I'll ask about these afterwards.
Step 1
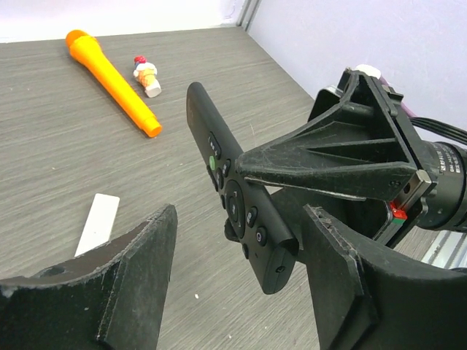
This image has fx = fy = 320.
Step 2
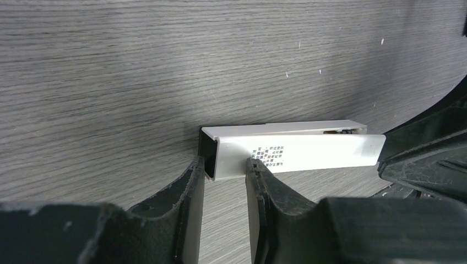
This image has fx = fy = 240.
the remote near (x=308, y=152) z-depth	0.169 m.
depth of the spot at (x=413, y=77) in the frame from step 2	0.264 m.
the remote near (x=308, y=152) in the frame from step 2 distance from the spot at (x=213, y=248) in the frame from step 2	0.111 m.
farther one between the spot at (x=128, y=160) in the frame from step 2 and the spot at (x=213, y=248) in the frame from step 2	The spot at (x=213, y=248) in the frame from step 2.
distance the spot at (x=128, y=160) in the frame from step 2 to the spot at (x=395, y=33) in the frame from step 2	0.256 m.
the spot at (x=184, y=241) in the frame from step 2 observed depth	0.067 m.
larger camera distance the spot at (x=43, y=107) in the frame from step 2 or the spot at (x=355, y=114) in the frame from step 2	The spot at (x=355, y=114) in the frame from step 2.
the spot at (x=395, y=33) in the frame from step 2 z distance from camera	0.223 m.
